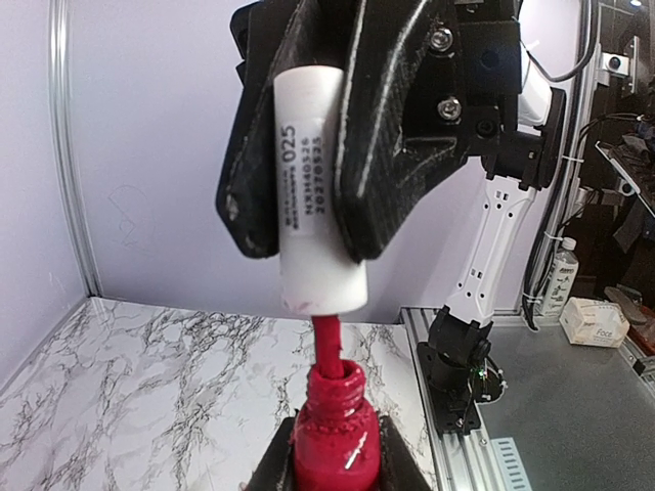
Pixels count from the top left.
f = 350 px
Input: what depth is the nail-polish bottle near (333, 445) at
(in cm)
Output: 6.3
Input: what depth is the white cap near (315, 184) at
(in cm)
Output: 5.6
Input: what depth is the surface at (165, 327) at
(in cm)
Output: 60.2
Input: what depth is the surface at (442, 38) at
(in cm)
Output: 7.8
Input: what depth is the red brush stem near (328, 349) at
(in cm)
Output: 6.9
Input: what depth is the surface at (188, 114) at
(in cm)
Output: 54.9
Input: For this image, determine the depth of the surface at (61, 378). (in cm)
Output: 43.8
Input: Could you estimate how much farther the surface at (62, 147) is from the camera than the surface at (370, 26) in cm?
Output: 48.2
